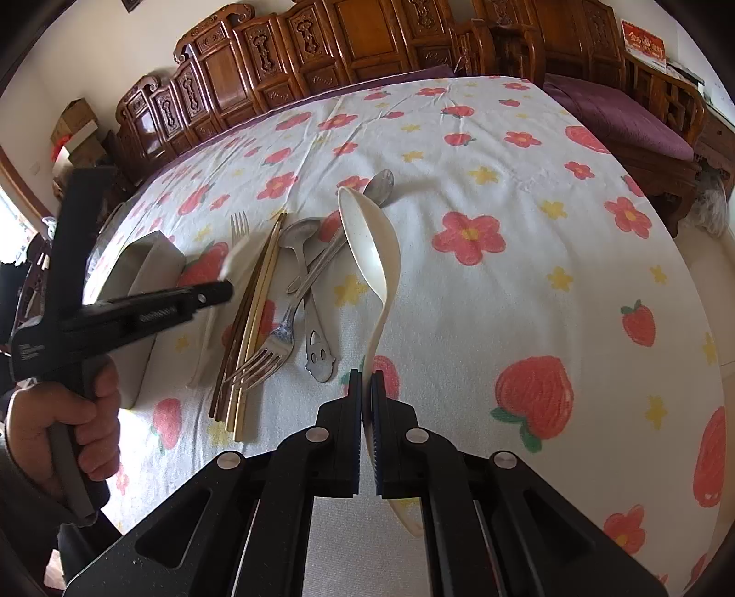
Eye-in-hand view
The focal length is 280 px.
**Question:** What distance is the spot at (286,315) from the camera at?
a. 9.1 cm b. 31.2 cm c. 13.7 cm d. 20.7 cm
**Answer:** d

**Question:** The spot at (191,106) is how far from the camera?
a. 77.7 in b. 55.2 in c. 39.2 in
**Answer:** c

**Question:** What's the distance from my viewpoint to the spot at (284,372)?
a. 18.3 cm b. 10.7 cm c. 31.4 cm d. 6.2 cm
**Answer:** a

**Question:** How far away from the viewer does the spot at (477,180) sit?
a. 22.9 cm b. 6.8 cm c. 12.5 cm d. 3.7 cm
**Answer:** a

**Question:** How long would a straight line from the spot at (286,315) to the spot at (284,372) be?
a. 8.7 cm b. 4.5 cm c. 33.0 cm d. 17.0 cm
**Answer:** b

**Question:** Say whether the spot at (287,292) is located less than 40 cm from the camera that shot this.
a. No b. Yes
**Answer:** b

